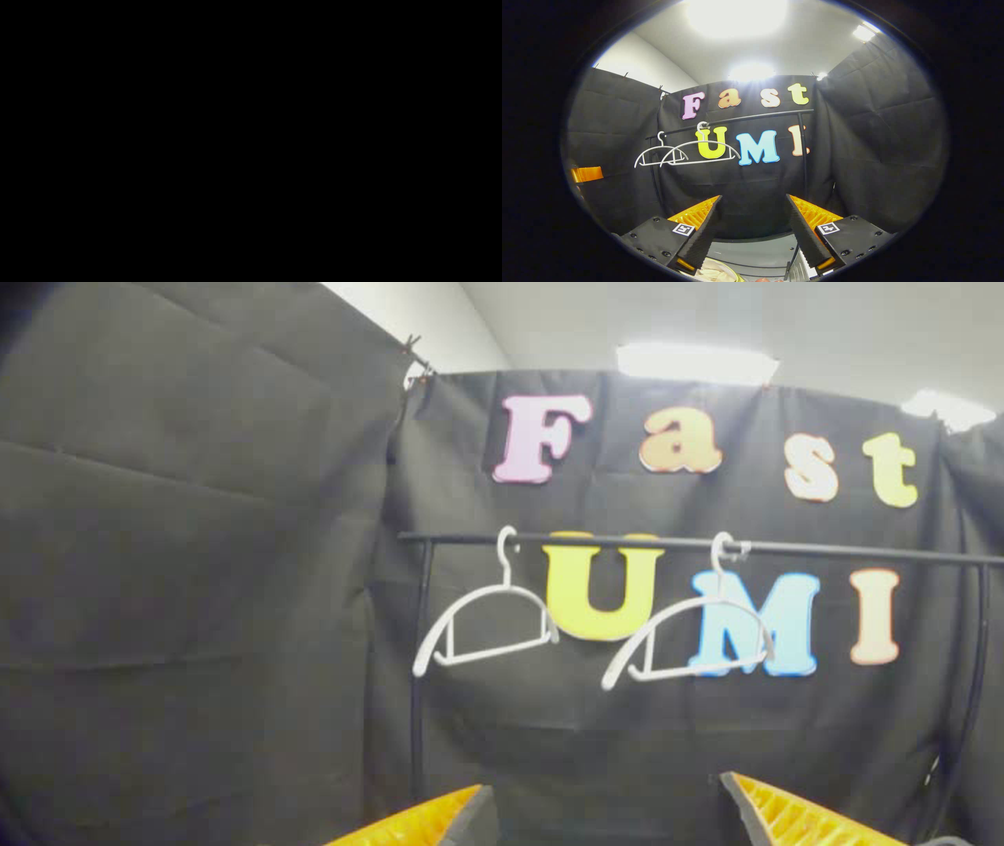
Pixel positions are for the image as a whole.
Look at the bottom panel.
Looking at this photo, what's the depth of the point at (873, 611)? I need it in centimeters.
88.0 centimeters, roughly.

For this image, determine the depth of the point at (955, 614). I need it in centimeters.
I'd estimate 76.1 centimeters.

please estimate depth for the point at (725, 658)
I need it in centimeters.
Somewhere near 98.5 centimeters.

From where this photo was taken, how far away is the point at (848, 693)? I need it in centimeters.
Depth: 86.5 centimeters.

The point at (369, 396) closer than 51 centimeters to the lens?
Nope

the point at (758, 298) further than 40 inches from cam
Yep

